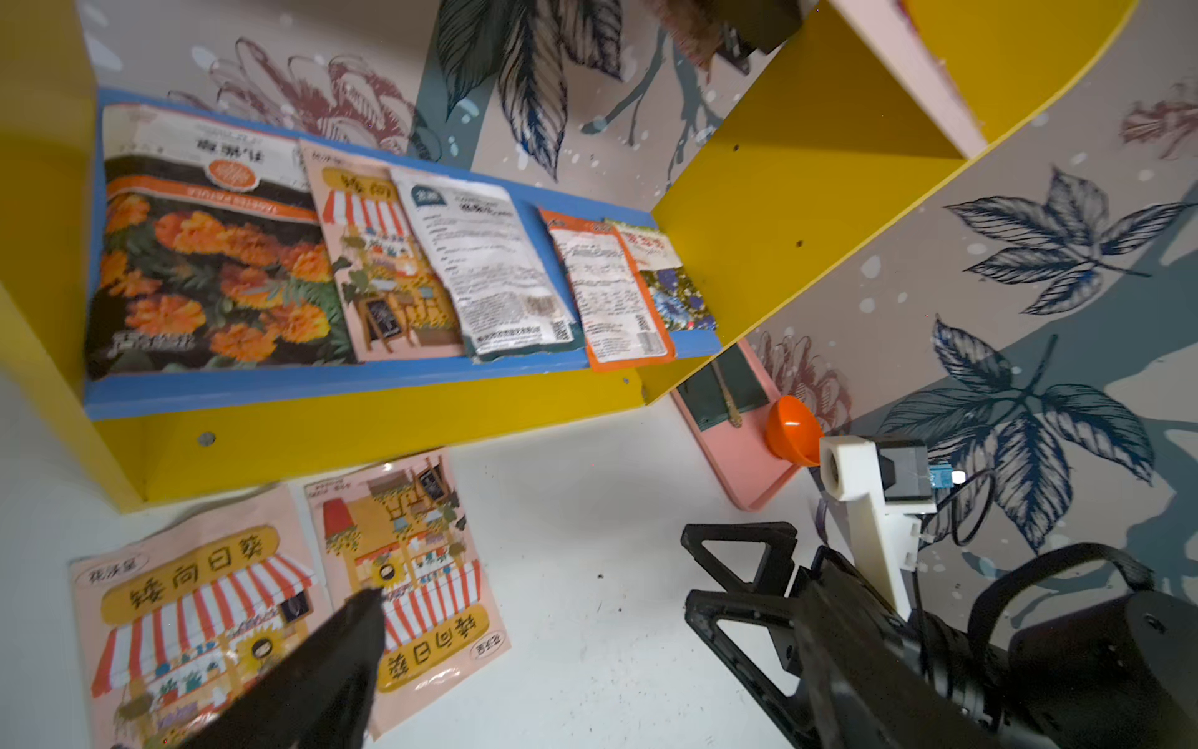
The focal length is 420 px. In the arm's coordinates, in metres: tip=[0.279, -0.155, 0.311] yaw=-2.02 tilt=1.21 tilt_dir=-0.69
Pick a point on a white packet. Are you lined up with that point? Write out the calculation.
White packet: at (513, 313)
Going straight down, the gripper lands at: (364, 687)
Error right in the picture: about 0.014 m
Error up in the picture: about 0.206 m
Picture right, in the arm's axes = (cos(yaw), sin(yaw)) = (cos(-2.02), sin(-2.02)) = (-0.434, -0.901)
Picture up, in the arm's axes = (-sin(yaw), cos(yaw)) = (0.901, -0.434)
Move = error right * picture right + error up * picture up = 0.014 * (-0.434, -0.901) + 0.206 * (0.901, -0.434) = (0.180, -0.102) m
Target = tip + move = (0.279, -0.155) + (0.180, -0.102) = (0.459, -0.257) m
Distance to move = sqrt(0.180^2 + (-0.102)^2) = 0.207 m
Lined up (within 0.02 m)? 0.207 >= 0.02, so no
